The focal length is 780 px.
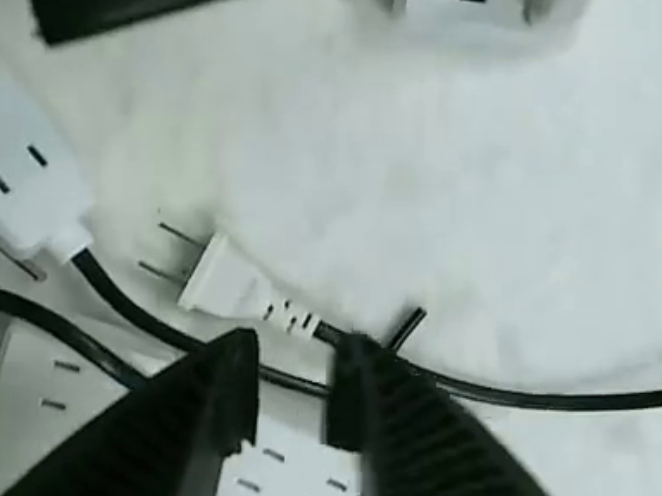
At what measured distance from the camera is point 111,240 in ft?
0.748

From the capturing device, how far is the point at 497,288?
23.3cm

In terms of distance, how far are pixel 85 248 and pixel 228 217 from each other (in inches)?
1.62

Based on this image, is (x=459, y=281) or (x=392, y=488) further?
(x=459, y=281)

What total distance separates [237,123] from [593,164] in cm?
10.3

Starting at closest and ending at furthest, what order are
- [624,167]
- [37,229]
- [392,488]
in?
1. [392,488]
2. [37,229]
3. [624,167]

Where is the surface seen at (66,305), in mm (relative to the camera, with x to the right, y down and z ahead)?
(-79, 17, 232)

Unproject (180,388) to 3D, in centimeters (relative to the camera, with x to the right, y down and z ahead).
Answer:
(-2.3, 2.1, 11.6)

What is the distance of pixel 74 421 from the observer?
21.6cm

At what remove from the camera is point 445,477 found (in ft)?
0.316

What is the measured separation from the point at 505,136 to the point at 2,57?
14.4cm

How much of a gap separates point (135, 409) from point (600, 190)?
163mm

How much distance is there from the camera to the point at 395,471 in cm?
9.8

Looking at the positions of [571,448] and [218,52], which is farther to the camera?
[571,448]

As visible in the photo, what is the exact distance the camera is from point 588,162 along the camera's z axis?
226 mm

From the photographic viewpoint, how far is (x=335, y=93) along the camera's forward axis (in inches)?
8.68

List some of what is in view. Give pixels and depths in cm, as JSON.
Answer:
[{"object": "loose two-prong plug", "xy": [216, 279], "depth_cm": 21.9}]

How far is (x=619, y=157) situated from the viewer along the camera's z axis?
0.225m
